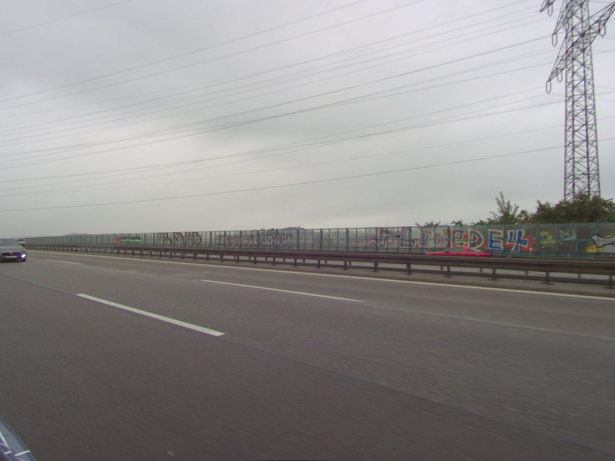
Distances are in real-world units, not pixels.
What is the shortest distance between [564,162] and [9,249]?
188 feet

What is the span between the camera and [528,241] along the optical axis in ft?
93.9

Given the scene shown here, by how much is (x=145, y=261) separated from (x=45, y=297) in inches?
550

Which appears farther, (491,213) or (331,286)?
(491,213)

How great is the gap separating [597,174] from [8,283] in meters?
55.2

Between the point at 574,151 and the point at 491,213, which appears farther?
the point at 574,151

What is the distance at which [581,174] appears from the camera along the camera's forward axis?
4563cm

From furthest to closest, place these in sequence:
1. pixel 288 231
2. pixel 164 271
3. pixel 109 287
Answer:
pixel 288 231 > pixel 164 271 > pixel 109 287

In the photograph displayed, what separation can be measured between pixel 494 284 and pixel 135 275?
1214cm

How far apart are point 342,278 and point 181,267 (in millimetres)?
8843

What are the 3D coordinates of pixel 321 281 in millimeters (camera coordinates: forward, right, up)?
(11935, 441, -1540)

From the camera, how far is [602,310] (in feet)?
24.0

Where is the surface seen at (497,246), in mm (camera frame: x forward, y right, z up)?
(29960, 14588, -1175)

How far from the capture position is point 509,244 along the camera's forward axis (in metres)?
29.4

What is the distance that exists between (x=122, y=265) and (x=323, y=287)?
13242 millimetres

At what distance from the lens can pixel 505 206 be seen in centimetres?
3542

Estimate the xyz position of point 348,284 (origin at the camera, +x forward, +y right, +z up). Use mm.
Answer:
(11038, 1153, -1520)

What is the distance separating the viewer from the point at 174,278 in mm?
12908

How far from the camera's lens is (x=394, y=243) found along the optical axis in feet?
117

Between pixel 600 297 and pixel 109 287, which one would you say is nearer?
pixel 600 297

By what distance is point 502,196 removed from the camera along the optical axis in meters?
35.5

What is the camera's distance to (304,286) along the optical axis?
1098cm

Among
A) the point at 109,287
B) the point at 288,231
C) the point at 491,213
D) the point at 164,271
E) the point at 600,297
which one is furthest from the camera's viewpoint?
the point at 288,231
